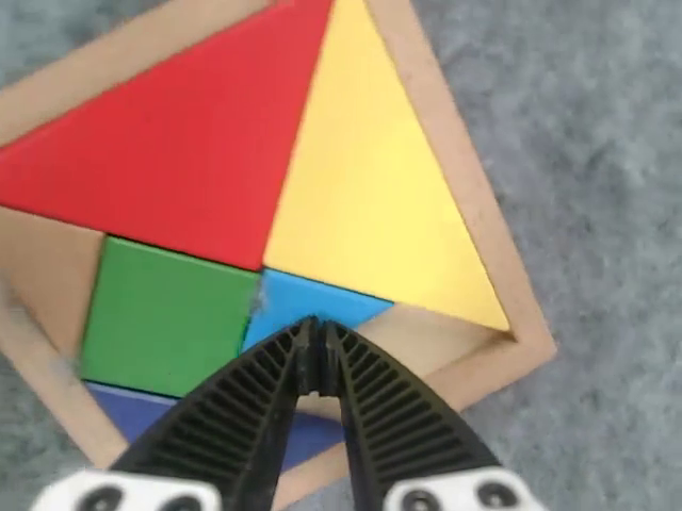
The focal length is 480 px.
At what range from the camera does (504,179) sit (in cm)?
13.1

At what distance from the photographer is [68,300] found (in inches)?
4.52

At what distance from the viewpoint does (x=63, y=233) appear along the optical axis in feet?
0.364

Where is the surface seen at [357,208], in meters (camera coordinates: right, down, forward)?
(0.001, -0.012, 0.121)

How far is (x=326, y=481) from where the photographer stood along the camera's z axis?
13.8cm

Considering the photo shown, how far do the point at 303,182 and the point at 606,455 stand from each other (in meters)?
0.130

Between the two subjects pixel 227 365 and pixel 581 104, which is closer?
pixel 227 365

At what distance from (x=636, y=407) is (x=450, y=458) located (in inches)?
4.02

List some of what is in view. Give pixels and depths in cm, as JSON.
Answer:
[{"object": "red triangle", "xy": [171, 148], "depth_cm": 11.1}]

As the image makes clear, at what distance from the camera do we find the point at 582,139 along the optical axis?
0.132 meters

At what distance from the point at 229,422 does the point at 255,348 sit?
0.068 feet

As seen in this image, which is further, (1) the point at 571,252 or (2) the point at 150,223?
(1) the point at 571,252

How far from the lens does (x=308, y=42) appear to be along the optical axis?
11.0 centimetres

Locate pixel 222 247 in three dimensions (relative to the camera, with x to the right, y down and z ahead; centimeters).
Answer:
(-3.2, -0.2, 11.8)

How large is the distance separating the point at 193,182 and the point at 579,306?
11.3 cm

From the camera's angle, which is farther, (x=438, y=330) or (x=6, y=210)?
(x=438, y=330)

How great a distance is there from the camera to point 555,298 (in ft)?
0.460

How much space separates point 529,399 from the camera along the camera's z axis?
146 millimetres
